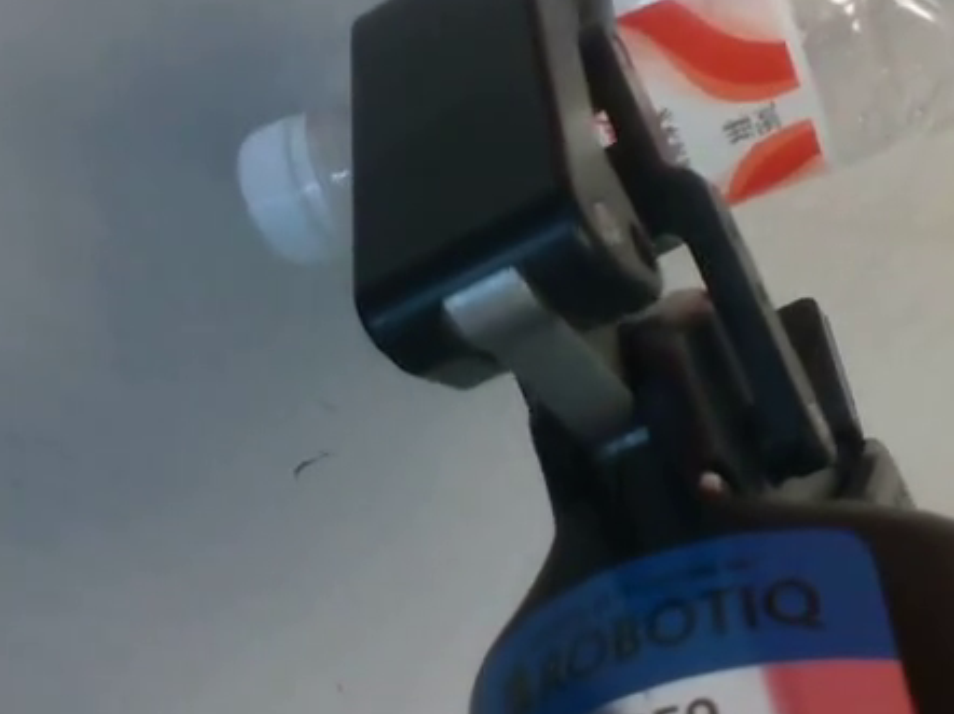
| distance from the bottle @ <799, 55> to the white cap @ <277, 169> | 11.1 centimeters |
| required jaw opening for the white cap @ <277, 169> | 1.9 centimeters |
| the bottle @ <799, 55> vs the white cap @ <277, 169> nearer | the bottle |
